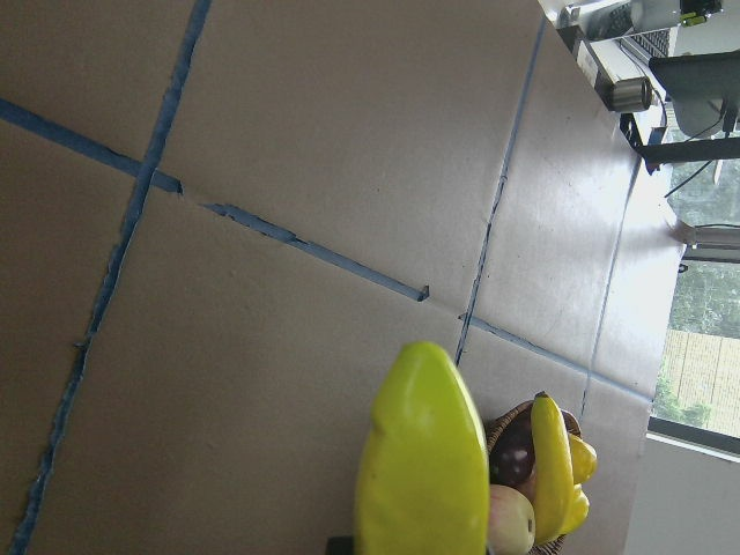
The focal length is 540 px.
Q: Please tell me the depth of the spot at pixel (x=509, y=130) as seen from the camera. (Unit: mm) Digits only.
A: 645
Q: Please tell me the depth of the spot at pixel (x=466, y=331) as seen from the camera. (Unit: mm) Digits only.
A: 621
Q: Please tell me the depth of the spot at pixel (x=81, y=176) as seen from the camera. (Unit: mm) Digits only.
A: 311
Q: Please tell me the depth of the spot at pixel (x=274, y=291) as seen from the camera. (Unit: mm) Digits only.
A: 419
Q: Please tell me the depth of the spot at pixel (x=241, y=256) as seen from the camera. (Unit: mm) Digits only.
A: 394
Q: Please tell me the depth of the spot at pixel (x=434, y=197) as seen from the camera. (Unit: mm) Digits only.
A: 552
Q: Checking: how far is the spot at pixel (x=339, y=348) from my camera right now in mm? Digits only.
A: 476
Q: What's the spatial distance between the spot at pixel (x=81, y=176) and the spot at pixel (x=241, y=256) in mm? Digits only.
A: 118
